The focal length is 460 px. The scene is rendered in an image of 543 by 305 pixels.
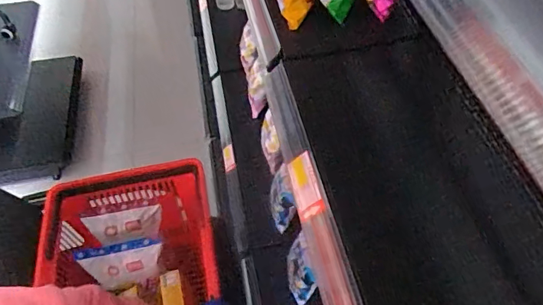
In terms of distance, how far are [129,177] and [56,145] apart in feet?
3.481

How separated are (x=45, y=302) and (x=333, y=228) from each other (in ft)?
2.278

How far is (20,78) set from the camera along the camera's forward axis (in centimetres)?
164.8

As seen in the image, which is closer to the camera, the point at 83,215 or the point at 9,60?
the point at 83,215

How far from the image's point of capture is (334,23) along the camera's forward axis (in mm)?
775

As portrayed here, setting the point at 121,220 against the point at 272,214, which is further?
the point at 272,214

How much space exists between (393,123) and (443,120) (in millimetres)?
92

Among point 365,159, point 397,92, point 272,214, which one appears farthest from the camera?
point 272,214

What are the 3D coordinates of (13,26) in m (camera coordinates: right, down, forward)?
(-0.938, -0.459, 1.678)

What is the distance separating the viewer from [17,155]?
5.846ft

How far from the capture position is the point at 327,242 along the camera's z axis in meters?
0.969

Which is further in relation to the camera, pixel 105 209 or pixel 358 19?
pixel 105 209

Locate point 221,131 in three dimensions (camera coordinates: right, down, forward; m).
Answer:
(-0.185, -0.078, 1.715)

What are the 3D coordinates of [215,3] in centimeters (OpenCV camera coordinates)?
(-20.1, -53.7, 166.8)

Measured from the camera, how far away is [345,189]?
0.929 m

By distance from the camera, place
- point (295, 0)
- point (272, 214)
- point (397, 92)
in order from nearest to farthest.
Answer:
point (295, 0) < point (397, 92) < point (272, 214)

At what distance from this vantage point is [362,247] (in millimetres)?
926

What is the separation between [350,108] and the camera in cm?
88.4

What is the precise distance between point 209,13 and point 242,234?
902 millimetres

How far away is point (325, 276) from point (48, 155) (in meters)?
1.344

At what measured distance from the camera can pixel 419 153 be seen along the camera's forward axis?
0.863 meters

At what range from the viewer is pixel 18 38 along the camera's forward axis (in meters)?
1.689

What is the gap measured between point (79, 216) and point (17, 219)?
13.0 centimetres
